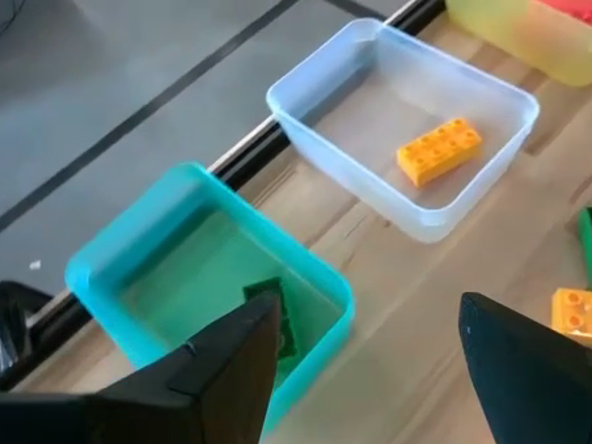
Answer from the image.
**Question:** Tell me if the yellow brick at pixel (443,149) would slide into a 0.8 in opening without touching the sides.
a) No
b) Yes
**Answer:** a)

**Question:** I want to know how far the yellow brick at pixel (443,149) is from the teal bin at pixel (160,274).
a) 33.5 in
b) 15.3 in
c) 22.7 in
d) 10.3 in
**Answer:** d)

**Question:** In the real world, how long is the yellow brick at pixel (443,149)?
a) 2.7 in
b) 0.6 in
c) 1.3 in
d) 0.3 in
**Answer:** a)

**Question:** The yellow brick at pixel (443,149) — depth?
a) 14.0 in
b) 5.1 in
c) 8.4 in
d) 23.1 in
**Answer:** a)

